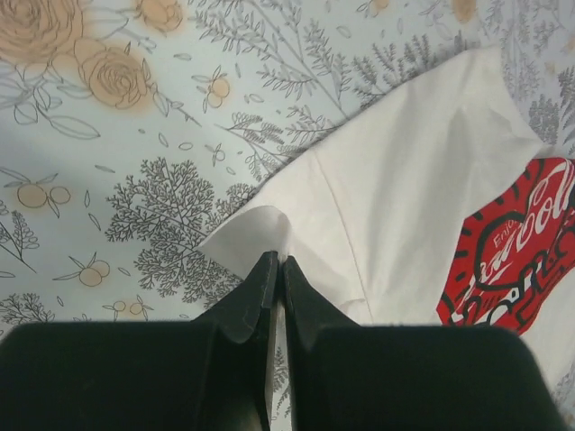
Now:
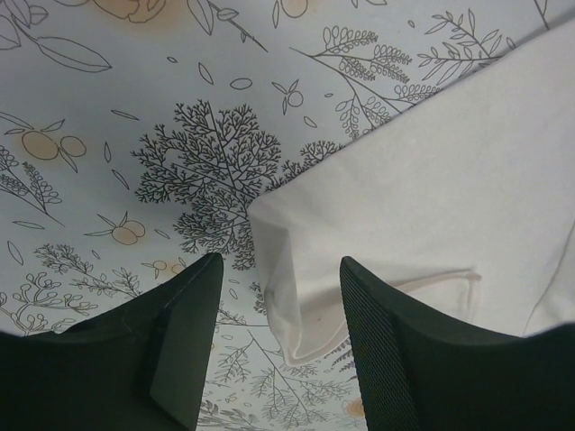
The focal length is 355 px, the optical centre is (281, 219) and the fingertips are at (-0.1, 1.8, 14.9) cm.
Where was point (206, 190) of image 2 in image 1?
[162, 227]
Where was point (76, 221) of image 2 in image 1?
[47, 265]
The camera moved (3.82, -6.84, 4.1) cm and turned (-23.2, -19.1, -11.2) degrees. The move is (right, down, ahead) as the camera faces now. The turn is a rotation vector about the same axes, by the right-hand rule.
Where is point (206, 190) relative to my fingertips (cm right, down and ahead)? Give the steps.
In image 1: (162, 227)
Lens distortion: small
Without the rotation = (162, 227) rotated by (23.2, 19.1, 11.2) degrees = (296, 66)
Parallax in y = 66 - 190 = -124 px
Pixels from centre = 66 - 219 = -153 px
Depth = (focal length × move down - pixels from centre × move ahead) / parallax = (355 × (-6.84) - (-153) × 4.1) / (-124) = (-2428.2 - (-627.3)) / (-124) = -1800.9 / (-124) = 14.5 cm
Right of the camera = (x - centre x) × depth / focal length = (206 - 281) × 14.5 / 355 = -3.1 cm
Down from the camera = (y - centre y) × depth / focal length = (190 - 219) × 14.5 / 355 = -1.2 cm
Offset = (right, down, depth) - fingertips = (-3.1, -1.2, 14.5) - (-0.1, 1.8, 14.9) = (-3.0, -3.0, -0.4) cm
Between the fingers? no
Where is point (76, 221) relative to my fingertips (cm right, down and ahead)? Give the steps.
In image 1: (47, 265)
Lens distortion: small
Without the rotation = (47, 265) rotated by (23.2, 19.1, 11.2) degrees = (193, 90)
Parallax in y = 90 - 221 = -131 px
Pixels from centre = 90 - 219 = -129 px
Depth = (focal length × move down - pixels from centre × move ahead) / parallax = (355 × (-6.84) - (-129) × 4.1) / (-131) = (-2428.2 - (-528.9)) / (-131) = -1899.3 / (-131) = 14.5 cm
Right of the camera = (x - centre x) × depth / focal length = (76 - 281) × 14.5 / 355 = -8.4 cm
Down from the camera = (y - centre y) × depth / focal length = (221 - 219) × 14.5 / 355 = 0.1 cm
Offset = (right, down, depth) - fingertips = (-8.4, 0.1, 14.5) - (-0.1, 1.8, 14.9) = (-8.3, -1.7, -0.4) cm
Between the fingers? no
